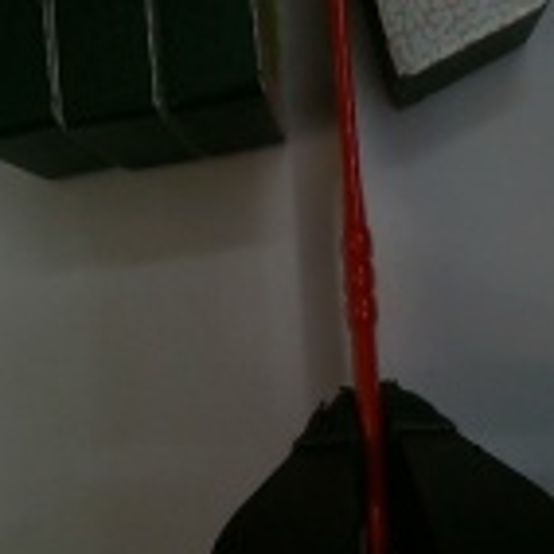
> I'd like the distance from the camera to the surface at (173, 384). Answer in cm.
Roughly 16.6 cm.
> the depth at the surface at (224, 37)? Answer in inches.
Roughly 4.8 in.
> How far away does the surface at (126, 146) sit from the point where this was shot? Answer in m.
Roughly 0.143 m.
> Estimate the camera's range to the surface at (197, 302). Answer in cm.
Roughly 16.5 cm.
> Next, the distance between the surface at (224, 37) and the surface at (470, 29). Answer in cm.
Roughly 5.2 cm.
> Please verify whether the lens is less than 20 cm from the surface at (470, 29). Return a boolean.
True
